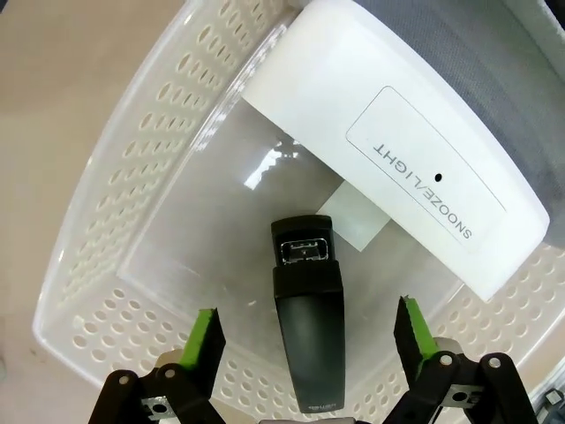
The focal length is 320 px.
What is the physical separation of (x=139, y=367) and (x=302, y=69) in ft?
0.510

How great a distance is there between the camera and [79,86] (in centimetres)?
15.5

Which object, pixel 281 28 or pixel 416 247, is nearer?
pixel 281 28

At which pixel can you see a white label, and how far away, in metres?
(357, 216), 0.173 metres

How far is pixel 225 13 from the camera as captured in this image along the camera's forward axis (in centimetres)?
9.8

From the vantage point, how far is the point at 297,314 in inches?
5.35

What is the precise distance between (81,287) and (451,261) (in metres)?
0.170

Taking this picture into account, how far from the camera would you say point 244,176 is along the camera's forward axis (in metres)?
0.170

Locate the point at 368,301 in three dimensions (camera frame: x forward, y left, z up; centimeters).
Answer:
(19.0, -5.3, -5.2)

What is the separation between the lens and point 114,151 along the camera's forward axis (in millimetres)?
99

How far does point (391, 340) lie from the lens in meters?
0.199

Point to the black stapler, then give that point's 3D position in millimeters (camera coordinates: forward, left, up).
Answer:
(310, 354), at (143, -13, -66)

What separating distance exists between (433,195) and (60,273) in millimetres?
149

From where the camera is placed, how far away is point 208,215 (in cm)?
17.6

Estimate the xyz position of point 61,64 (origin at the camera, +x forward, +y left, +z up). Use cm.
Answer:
(15.1, 14.0, 9.6)

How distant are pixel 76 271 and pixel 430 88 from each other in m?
0.160

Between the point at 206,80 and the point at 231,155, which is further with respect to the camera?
the point at 231,155

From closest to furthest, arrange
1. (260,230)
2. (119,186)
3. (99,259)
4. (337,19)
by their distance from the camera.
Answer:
(337,19) < (119,186) < (99,259) < (260,230)

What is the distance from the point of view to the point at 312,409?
0.514 feet
